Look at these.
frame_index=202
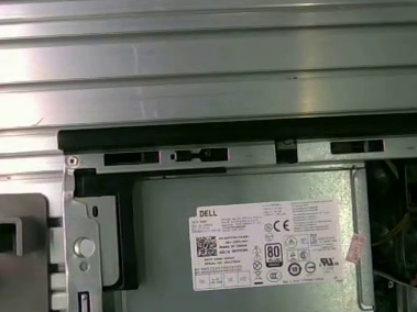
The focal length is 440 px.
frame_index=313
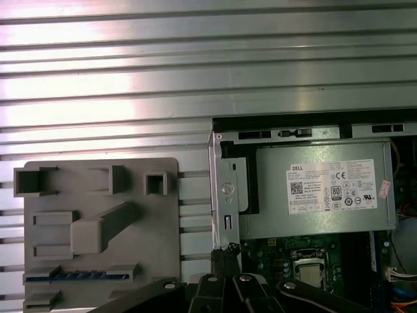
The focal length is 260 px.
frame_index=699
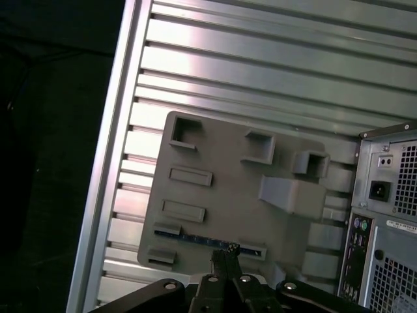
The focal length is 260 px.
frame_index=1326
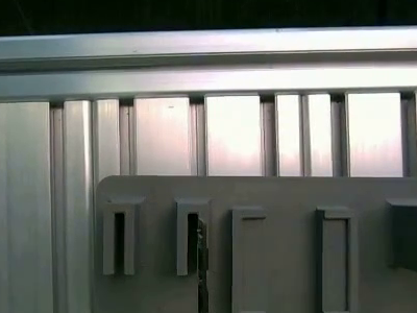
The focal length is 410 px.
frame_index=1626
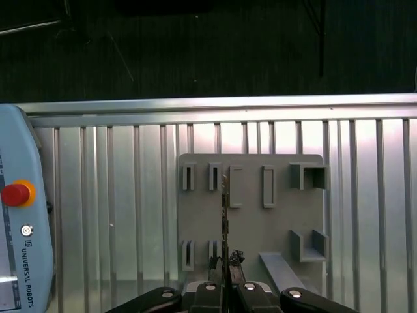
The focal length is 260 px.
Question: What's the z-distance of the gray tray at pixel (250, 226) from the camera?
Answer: 37.0 cm, roughly.

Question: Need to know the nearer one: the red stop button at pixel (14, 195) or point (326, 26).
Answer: Should be the red stop button at pixel (14, 195).

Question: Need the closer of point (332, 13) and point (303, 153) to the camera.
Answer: Point (303, 153) is closest.

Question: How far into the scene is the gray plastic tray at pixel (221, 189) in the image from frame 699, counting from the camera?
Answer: Roughly 34.2 cm.

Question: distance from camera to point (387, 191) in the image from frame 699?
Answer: Depth: 29.8 cm.

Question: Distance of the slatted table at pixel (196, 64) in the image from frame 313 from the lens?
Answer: It's roughly 38.0 cm from the lens.

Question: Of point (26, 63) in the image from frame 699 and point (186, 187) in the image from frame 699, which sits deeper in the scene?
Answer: Point (26, 63) in the image from frame 699 lies farther out.

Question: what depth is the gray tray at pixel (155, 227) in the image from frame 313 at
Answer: Roughly 36.6 cm.

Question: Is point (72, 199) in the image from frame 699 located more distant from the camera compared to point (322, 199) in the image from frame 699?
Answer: yes

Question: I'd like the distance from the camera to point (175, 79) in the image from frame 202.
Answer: Roughly 38.9 cm.

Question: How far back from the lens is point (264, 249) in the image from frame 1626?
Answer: Its depth is about 36.9 cm.

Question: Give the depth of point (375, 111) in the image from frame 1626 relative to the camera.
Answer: Close to 37.6 cm.

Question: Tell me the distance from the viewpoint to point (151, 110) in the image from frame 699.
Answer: 35.2 cm.

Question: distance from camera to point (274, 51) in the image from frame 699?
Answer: I'd estimate 35.6 cm.

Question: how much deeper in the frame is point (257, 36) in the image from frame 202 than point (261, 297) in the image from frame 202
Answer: Roughly 18.4 cm.

